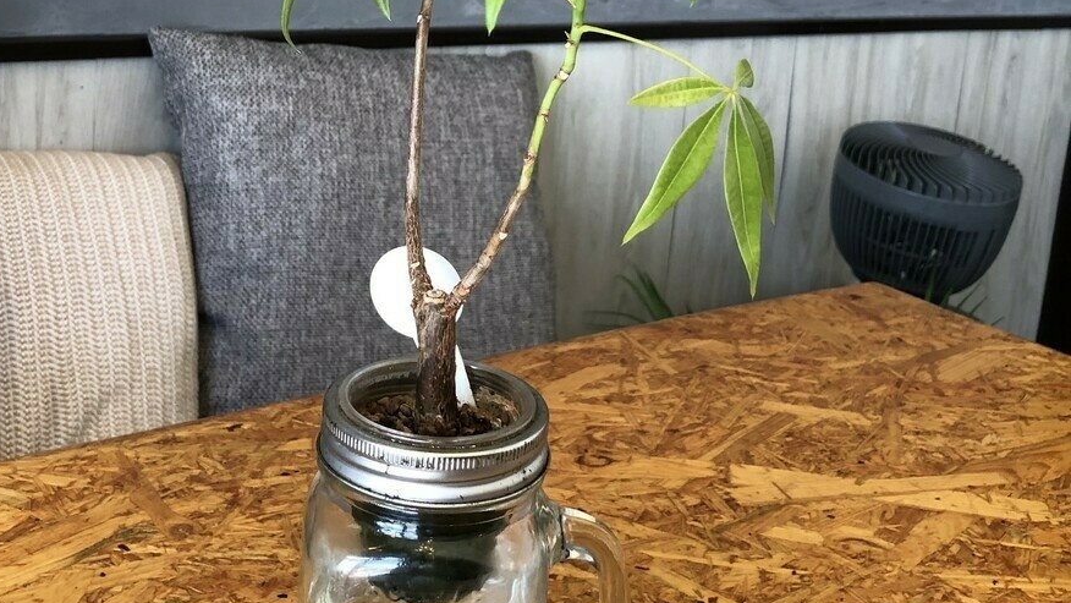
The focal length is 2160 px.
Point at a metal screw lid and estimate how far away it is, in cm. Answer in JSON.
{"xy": [433, 458], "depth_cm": 64.5}
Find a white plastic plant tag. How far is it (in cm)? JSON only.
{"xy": [401, 302], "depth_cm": 71.9}
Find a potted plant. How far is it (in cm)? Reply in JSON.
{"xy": [406, 426], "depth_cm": 68.9}
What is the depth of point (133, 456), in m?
0.955
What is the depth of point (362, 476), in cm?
65.4
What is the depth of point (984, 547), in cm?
93.0
